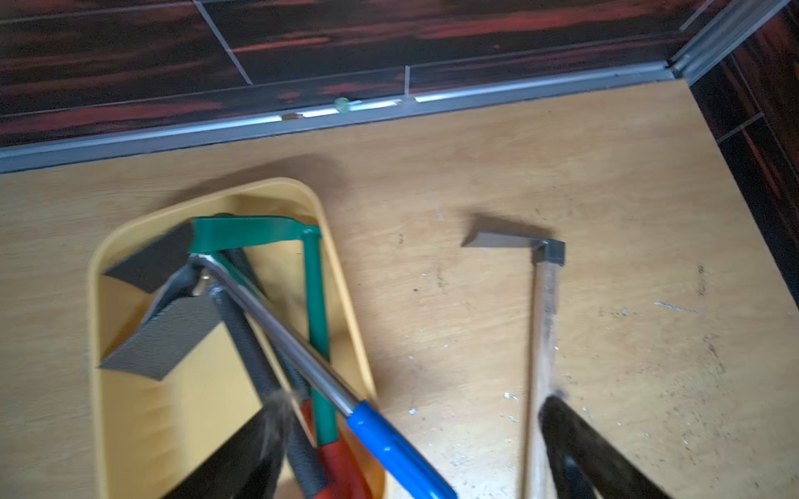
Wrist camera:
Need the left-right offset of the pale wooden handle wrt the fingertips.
Right: 17.7 centimetres
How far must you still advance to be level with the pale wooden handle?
Around 24.5 centimetres
